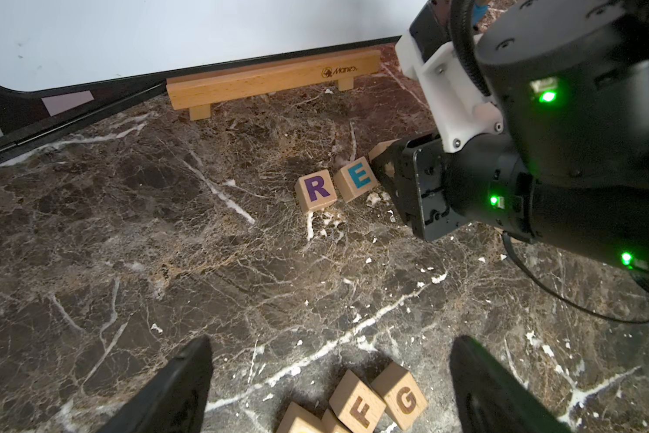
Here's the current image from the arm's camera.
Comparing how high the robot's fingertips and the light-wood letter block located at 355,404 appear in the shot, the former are higher.
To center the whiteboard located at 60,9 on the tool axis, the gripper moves 17 cm left and 10 cm up.
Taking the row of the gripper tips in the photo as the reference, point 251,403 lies below it.
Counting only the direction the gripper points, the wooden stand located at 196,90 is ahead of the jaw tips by 18 cm.
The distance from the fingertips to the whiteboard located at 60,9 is 24 cm.
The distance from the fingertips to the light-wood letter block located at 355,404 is 18 cm.
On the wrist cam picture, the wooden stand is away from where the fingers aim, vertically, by 4 cm up.
